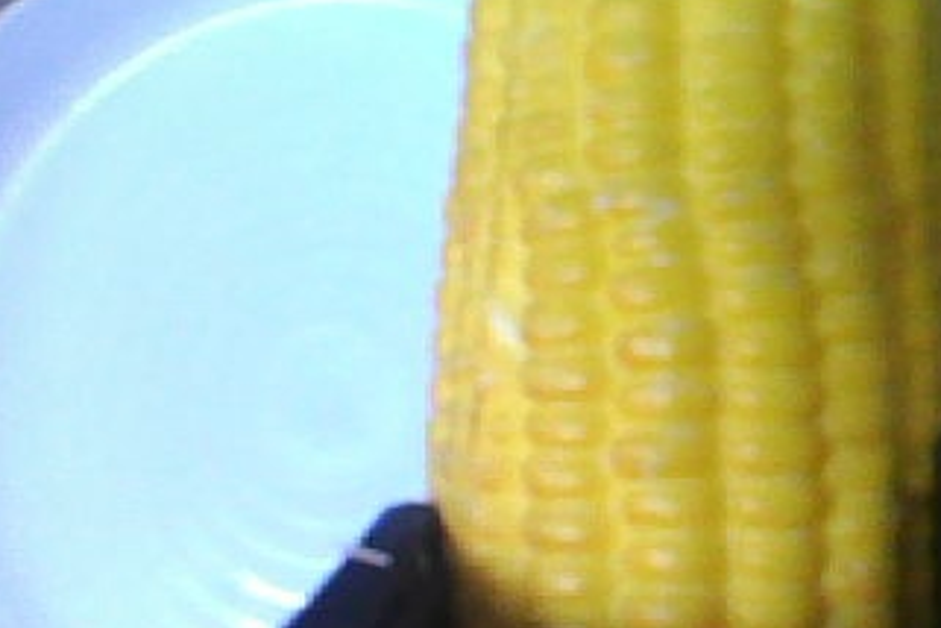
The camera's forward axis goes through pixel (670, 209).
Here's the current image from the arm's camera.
What is the vector from the point where the gripper's fingertips close together to the corn? Camera axes: x right, y down, z forward. Unit: inches.
Answer:
(0.0, -0.8, -0.6)
